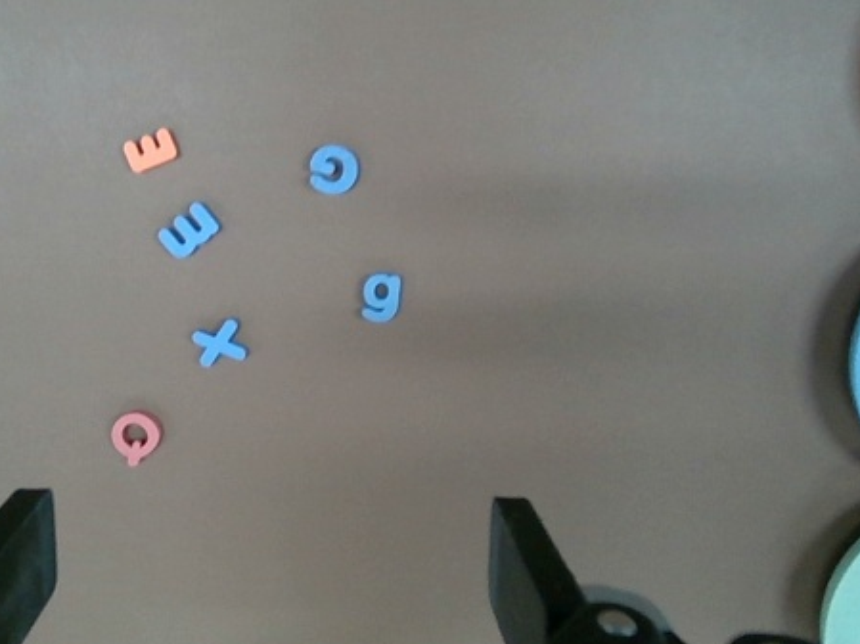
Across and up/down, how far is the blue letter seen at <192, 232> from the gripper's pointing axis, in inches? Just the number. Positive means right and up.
(-2.9, 1.8)
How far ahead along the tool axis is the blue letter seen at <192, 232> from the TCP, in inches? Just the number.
13.1
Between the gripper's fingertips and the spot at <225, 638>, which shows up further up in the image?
The gripper's fingertips
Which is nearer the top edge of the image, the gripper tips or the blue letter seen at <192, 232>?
The blue letter seen at <192, 232>
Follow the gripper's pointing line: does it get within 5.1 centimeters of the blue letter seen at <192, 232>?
No
